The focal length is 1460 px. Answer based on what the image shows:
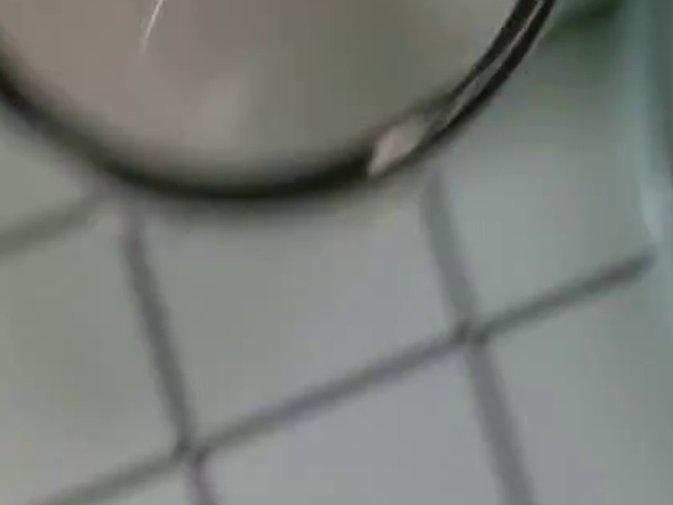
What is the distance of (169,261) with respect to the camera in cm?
22.8

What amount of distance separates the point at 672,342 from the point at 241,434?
6.9 cm

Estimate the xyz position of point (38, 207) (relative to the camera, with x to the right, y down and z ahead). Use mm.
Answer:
(-45, -7, 229)

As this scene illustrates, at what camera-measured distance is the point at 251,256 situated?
0.749ft

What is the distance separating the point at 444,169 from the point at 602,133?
26 millimetres

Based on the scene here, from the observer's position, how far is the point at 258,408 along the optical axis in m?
0.23

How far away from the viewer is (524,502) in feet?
0.74

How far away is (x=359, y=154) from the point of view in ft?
0.50

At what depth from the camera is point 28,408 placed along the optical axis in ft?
0.74

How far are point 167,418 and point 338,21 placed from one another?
0.07m

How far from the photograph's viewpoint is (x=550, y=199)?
8.99 inches

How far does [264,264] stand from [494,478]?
0.05 meters

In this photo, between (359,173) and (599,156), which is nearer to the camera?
(359,173)

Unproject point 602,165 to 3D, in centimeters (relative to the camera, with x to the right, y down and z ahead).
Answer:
(4.2, -1.4, 22.9)

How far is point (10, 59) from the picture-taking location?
0.509 feet

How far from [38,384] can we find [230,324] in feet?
0.10

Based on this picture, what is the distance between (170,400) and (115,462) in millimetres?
12

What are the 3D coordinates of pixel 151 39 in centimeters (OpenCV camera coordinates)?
(-2.7, -3.1, 21.7)

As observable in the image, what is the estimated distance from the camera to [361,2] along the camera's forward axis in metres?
0.21
